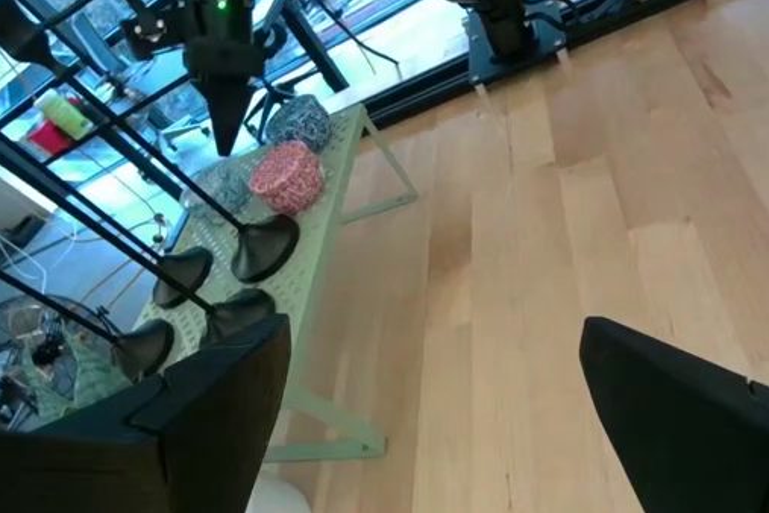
> What's the grasp width for the small pink woven ball? I need it in centimeters. Round it.
6 cm
> How far from the camera would you say the small pink woven ball is? I need it in centimeters. Round it.
41 cm
